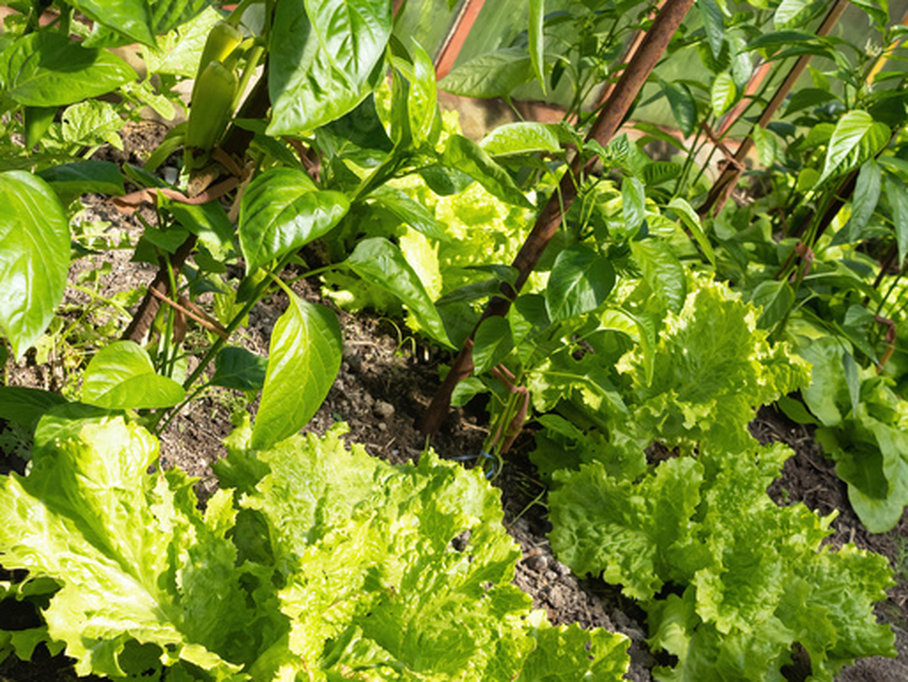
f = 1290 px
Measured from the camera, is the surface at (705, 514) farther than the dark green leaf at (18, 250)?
Yep.
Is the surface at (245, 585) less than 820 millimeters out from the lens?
Nope.
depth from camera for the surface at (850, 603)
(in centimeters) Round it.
Close to 150 centimeters.
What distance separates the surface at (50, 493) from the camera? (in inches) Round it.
39 inches or so.
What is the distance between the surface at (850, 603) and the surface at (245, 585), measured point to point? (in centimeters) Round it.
I get 76 centimeters.
